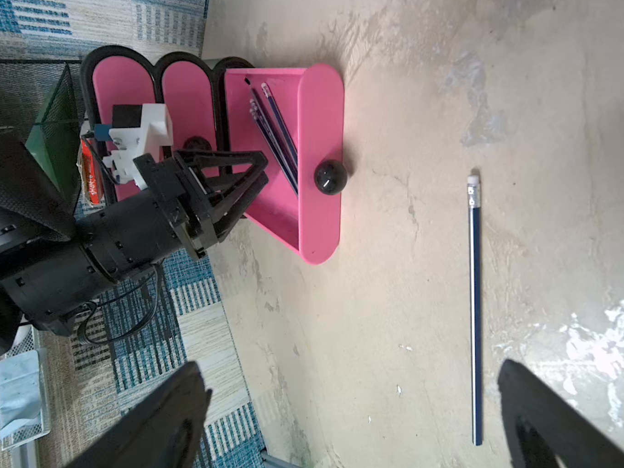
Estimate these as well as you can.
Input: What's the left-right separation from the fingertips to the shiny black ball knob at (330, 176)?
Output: Left by 2.0 centimetres
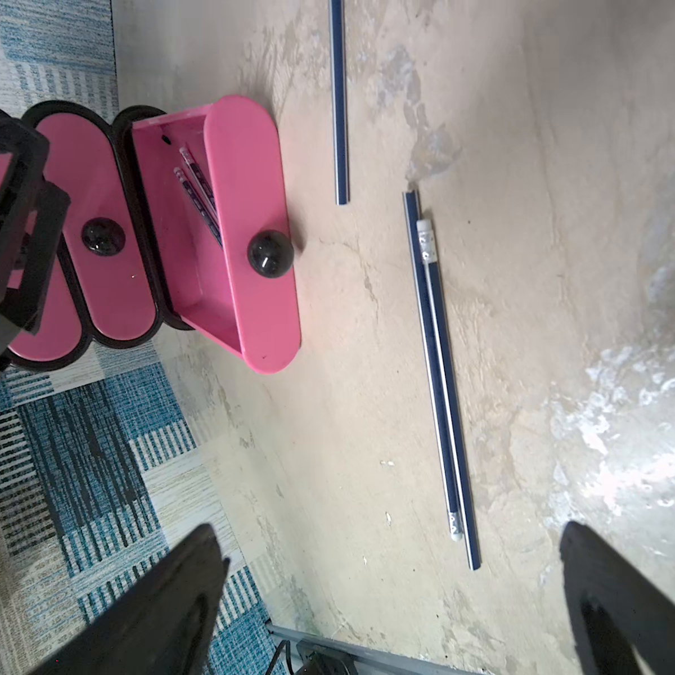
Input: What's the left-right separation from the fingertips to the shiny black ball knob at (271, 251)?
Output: Left by 8.2 centimetres
